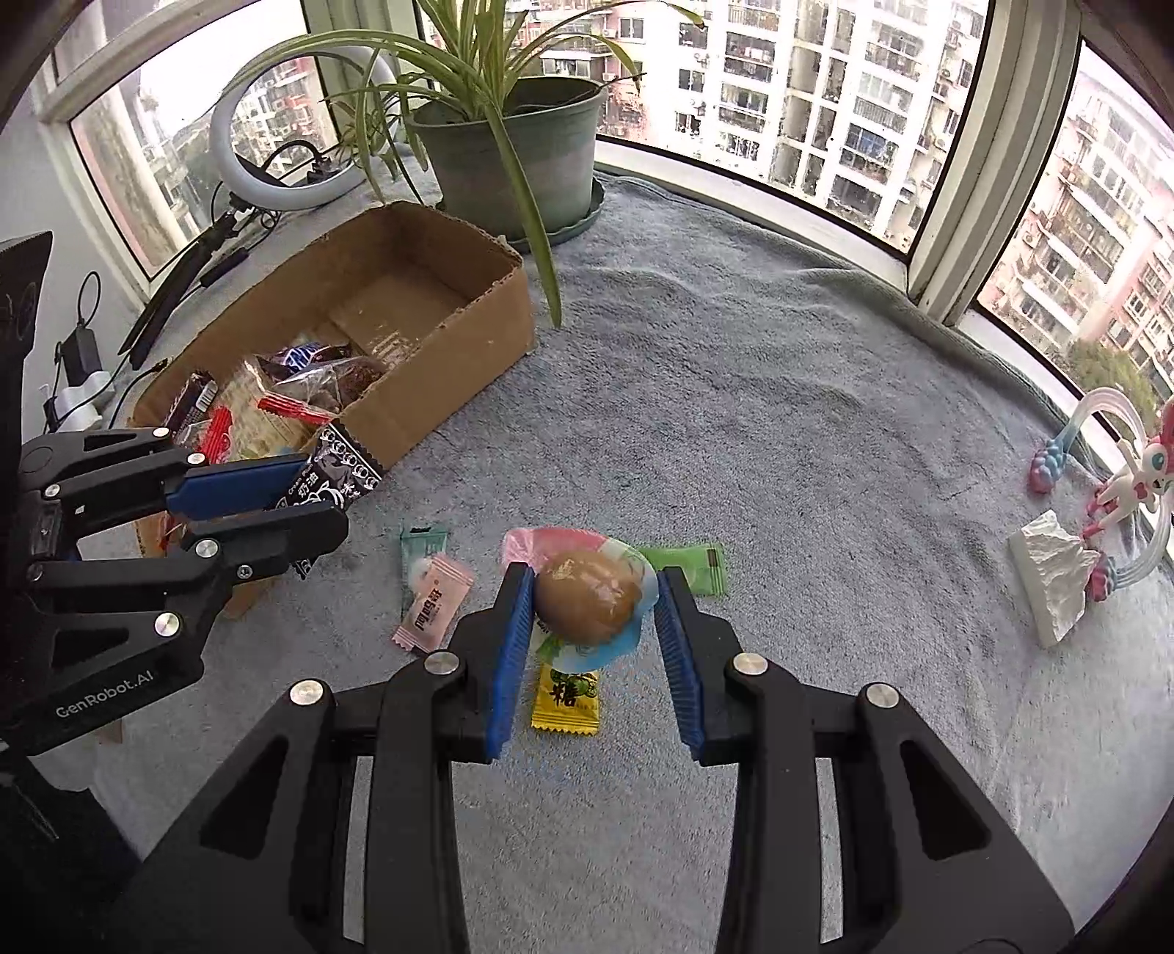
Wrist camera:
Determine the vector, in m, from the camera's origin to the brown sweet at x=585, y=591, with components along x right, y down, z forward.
-0.001, 0.031, 0.107
